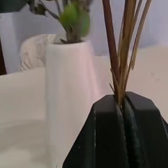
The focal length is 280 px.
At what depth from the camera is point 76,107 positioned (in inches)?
9.89

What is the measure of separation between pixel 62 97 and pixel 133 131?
0.591ft

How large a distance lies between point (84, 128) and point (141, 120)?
0.62 inches

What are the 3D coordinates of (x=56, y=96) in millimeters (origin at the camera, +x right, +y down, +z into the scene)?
(-25, 11, 251)

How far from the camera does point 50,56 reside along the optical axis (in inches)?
9.90

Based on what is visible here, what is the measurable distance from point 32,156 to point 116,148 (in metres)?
0.292

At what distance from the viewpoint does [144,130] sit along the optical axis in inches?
2.72

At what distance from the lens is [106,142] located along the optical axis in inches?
2.64

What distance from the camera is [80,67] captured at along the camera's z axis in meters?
0.246

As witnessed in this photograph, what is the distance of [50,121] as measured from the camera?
26.0cm

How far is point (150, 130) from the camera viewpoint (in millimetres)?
69

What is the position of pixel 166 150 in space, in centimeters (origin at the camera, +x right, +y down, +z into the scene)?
(2.0, 1.6, 6.5)

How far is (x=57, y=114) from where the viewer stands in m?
0.254

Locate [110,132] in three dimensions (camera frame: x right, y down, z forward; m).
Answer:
(0.007, 0.013, 0.070)

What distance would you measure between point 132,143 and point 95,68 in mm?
195

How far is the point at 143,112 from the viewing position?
76 mm

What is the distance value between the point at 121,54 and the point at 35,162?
0.848ft
